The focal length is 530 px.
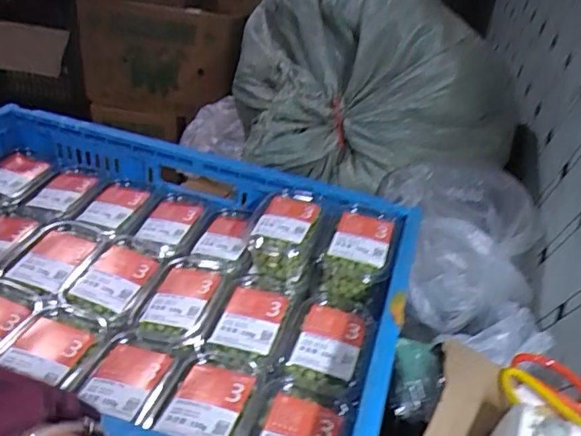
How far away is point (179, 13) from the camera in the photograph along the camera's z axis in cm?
170.2

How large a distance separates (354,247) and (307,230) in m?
0.06

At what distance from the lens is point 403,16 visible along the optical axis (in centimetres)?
73.4

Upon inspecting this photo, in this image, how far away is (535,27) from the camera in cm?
99.1

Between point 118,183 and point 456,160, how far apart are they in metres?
0.47

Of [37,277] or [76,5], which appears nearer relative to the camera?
[37,277]

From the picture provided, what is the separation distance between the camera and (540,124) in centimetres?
86.5

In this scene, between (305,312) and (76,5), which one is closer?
(305,312)

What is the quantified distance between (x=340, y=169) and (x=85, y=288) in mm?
387

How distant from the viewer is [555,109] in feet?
2.65

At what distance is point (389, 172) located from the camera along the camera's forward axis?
0.76 meters

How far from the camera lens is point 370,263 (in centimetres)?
57.2

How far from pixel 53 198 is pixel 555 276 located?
0.66 meters

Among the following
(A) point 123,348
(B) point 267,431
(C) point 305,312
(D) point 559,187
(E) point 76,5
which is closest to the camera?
(B) point 267,431

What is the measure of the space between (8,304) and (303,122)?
0.41 m

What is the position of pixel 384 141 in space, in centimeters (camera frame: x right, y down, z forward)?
(13.8, -11.1, 77.5)

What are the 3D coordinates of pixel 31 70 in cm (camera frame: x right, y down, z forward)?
(-98.9, -56.4, 204.5)

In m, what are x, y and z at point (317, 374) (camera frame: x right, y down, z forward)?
(0.026, 0.150, 0.509)

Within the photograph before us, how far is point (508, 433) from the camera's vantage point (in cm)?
42.2

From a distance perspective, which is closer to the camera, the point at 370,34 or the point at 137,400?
the point at 137,400

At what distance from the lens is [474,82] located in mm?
753

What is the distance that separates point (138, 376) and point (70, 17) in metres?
2.14

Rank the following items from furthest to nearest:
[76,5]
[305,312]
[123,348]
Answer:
[76,5], [305,312], [123,348]
